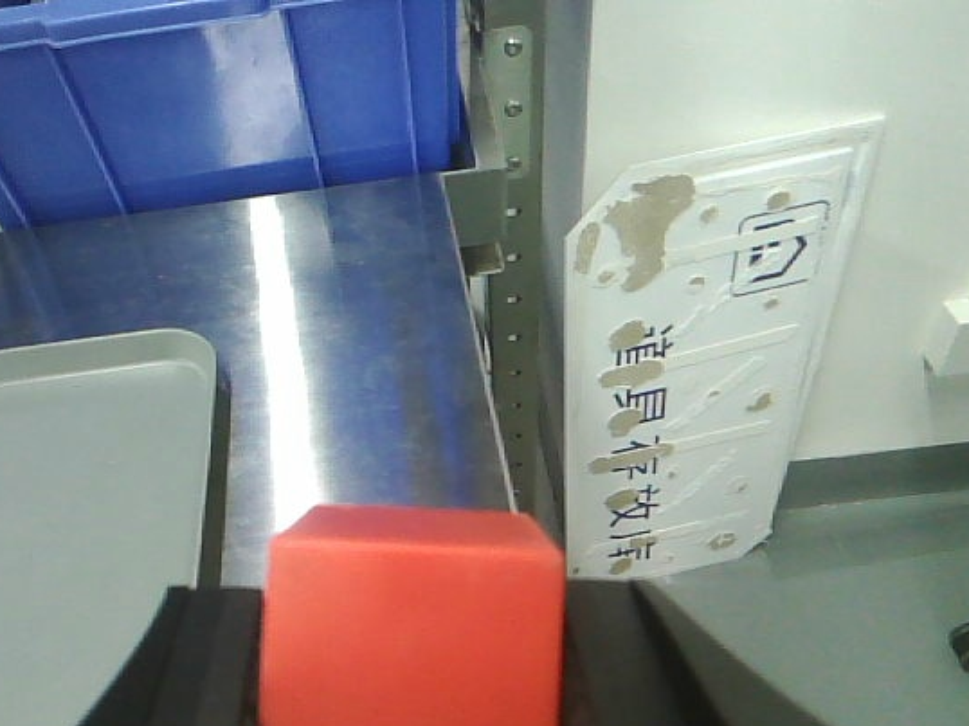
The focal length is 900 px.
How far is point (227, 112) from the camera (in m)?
0.55
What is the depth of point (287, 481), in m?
0.41
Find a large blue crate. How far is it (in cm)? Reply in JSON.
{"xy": [76, 108], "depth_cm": 53.3}
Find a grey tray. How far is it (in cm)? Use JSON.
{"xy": [20, 487], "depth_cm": 42.5}
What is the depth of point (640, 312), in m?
0.93
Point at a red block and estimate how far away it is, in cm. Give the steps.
Pixel: (413, 620)
Opposite edges: (262, 670), (559, 684)
Size in pixels = sqrt((559 - 262)^2 + (684 - 670)^2) = 297 px
True size ≈ 3.2 cm
Depth = focal length * true size / size in pixels = 900 * 3.2 / 297 = 9.7 cm
